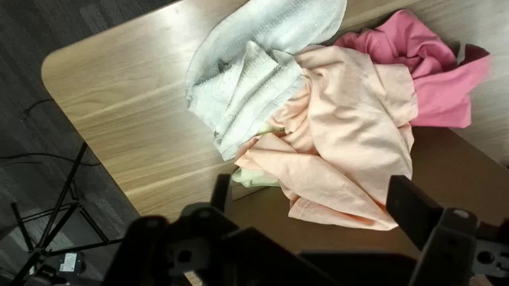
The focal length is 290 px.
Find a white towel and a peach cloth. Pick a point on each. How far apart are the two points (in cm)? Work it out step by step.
White towel: pixel (244, 78), depth ≈ 41.0 cm
Peach cloth: pixel (333, 158), depth ≈ 41.7 cm
Difference in the image plane ≈ 16.9 cm
Depth difference = 41.7 − 41.0 = 0.7 cm
Straight-line distance = √(difference in the image plane² + depth difference²) = √(16.9² + 0.7²) = 16.9 cm
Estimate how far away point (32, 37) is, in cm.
109.9
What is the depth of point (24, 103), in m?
1.24
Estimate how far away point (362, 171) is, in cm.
40.5
